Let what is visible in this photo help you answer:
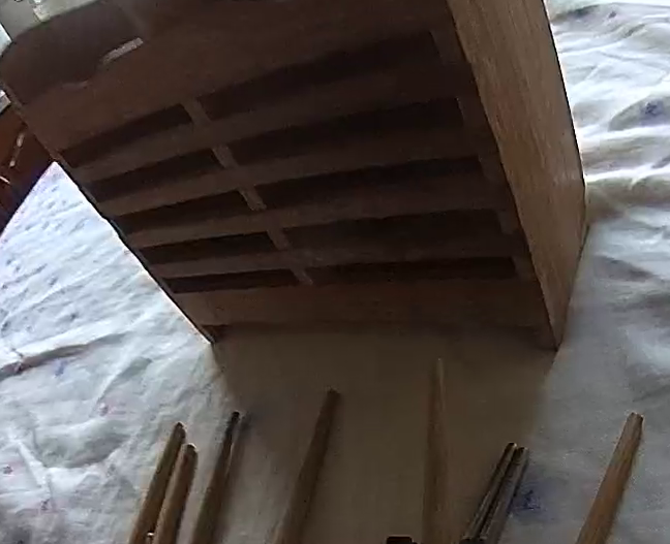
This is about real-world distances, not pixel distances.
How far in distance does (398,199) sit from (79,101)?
0.301 ft

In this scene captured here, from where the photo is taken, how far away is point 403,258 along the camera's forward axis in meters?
0.159

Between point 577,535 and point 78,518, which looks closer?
point 577,535

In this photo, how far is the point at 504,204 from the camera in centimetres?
13.4

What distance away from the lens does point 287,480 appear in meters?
0.165

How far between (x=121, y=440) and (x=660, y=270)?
0.602ft

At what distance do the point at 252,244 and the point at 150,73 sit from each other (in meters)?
0.058

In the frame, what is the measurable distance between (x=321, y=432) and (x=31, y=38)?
0.145 m

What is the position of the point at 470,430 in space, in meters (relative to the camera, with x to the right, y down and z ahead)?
(0.033, 0.039, 0.151)

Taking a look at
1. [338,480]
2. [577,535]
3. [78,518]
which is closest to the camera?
[577,535]

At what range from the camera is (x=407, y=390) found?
0.169m

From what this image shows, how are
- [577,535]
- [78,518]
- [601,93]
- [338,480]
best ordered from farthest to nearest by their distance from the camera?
[601,93] > [78,518] > [338,480] > [577,535]

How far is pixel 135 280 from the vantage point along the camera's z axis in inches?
11.70

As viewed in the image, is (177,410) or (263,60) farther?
(177,410)

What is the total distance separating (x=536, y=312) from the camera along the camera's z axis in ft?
0.502

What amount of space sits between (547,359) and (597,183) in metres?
0.074

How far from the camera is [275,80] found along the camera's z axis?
13.4 cm

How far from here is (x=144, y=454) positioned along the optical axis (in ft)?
0.660

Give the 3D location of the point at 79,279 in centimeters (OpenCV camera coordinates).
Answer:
(-14.2, -0.1, 33.4)

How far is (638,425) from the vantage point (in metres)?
0.129

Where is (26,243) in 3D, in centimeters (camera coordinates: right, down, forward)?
(-23.2, -3.0, 44.1)

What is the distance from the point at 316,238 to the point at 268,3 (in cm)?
6.7

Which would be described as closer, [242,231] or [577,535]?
[577,535]
